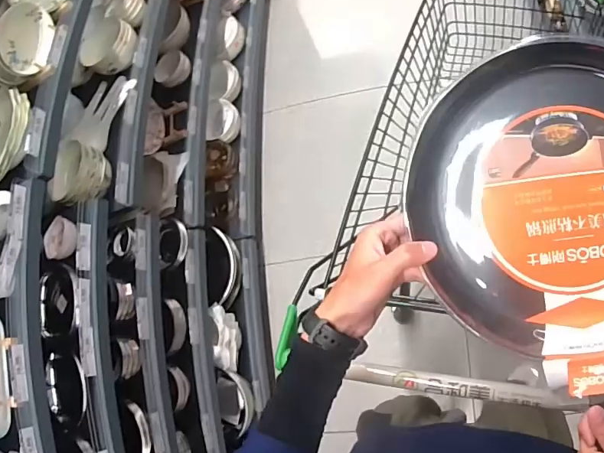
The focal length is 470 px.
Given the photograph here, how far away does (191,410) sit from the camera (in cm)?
129.0

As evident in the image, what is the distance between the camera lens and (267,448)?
0.403m

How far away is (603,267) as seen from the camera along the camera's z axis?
369 mm

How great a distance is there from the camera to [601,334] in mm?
357

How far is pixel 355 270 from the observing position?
42.0 cm

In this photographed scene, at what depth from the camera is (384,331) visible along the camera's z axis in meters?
1.530

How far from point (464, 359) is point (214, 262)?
906 mm

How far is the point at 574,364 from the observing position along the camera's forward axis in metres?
0.344

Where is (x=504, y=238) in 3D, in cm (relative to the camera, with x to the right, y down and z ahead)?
(18.6, 0.8, 41.1)

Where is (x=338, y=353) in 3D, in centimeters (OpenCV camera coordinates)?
(3.2, 11.6, 42.4)

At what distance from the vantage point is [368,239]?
1.428 feet

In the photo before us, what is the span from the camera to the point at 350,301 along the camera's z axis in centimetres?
41.1

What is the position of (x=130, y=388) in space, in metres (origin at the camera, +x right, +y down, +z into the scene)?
(-0.452, 0.367, 1.089)
